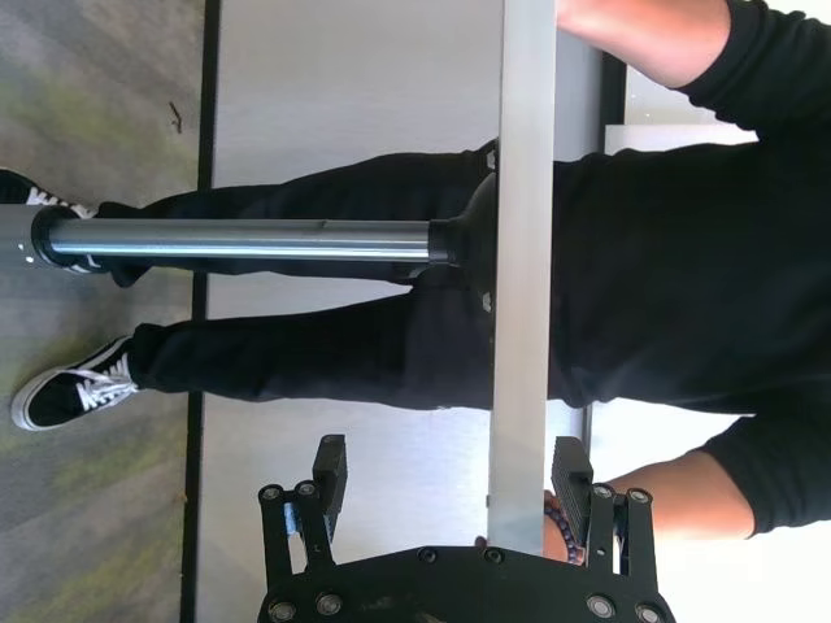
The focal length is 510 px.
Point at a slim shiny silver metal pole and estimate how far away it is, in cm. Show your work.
Position in the image: (370, 240)
Edges: (238, 257), (239, 221)
Apparent size = √((239 − 238)² + (257 − 221)²) = 36 px
True size ≈ 2.6 cm
Distance = focal length × true size / apparent size = 510 × 2.6 / 36 = 36.8 cm
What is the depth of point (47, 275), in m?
0.88
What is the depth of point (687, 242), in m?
0.53
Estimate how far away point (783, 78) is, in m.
0.48
